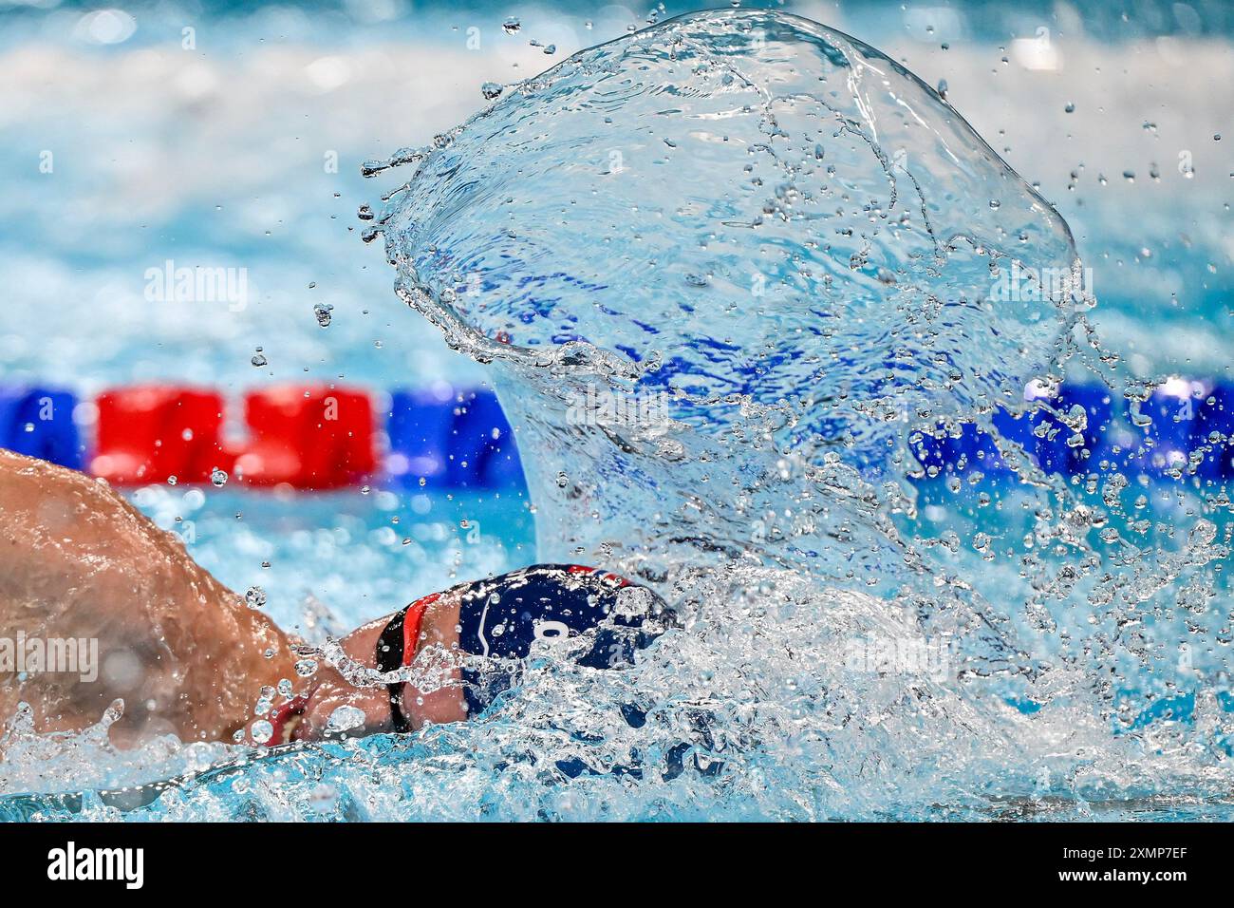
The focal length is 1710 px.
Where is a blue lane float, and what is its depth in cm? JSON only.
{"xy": [452, 441], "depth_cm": 162.4}
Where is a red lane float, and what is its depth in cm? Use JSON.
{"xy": [308, 438], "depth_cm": 161.6}
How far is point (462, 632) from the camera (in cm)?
79.8
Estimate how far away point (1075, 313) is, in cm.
86.4
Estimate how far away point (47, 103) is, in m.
1.56
